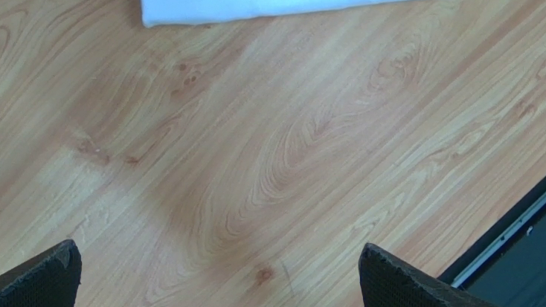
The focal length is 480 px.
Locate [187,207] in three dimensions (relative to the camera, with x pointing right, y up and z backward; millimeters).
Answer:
(-68, -42, -371)

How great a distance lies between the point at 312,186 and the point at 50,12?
233 millimetres

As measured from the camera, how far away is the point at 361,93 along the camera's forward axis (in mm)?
392

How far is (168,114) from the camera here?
0.36m

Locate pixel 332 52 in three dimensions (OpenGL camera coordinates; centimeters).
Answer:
(4.3, 7.6, -38.1)

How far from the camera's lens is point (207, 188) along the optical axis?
373 millimetres

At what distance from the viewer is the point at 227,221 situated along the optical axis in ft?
1.25

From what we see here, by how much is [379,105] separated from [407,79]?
1.16 inches

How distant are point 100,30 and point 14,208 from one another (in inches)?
5.74

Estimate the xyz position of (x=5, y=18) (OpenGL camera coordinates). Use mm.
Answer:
(-185, 93, -322)

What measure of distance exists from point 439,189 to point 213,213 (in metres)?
0.19

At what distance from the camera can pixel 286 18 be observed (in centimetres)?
36.9

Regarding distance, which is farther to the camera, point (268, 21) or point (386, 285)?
point (268, 21)

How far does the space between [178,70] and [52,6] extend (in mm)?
97

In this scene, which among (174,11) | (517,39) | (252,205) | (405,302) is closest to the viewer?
(405,302)

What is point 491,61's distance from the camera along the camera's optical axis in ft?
1.36

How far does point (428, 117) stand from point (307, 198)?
0.387 ft

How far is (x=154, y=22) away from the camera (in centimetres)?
33.5

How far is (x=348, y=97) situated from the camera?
0.39 m

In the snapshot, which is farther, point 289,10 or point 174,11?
point 289,10

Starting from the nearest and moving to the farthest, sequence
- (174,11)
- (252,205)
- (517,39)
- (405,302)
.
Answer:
(405,302) → (174,11) → (252,205) → (517,39)

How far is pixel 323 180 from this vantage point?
39.5 cm

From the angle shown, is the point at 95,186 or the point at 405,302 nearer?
the point at 405,302
